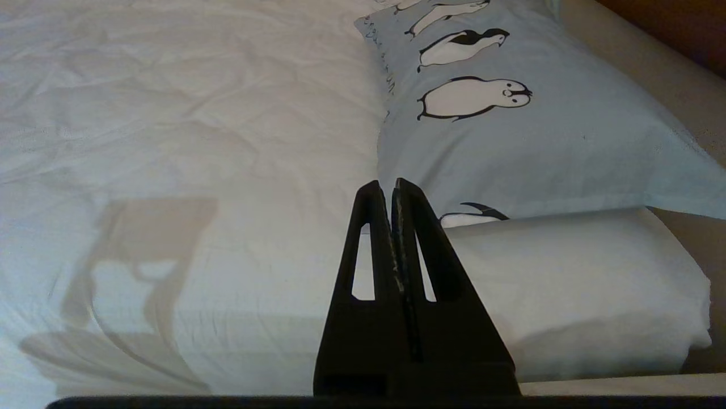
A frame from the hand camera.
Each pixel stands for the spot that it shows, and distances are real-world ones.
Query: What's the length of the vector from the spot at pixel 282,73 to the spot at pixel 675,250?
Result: 0.682 m
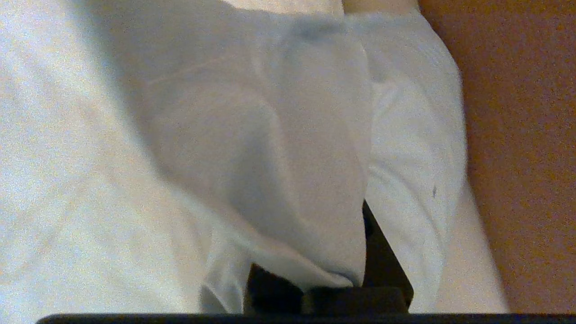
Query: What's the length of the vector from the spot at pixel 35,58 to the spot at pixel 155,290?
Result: 0.249 m
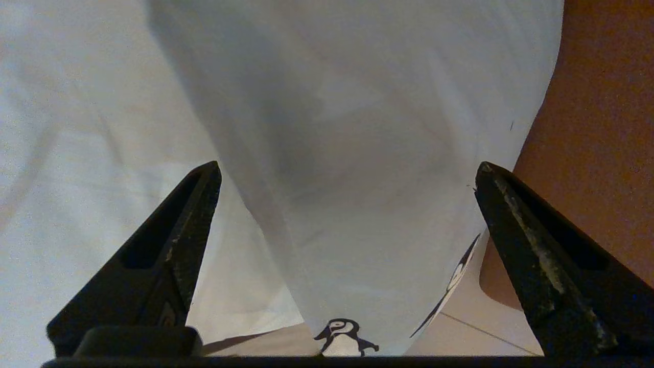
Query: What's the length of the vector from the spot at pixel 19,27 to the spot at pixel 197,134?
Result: 0.100 m
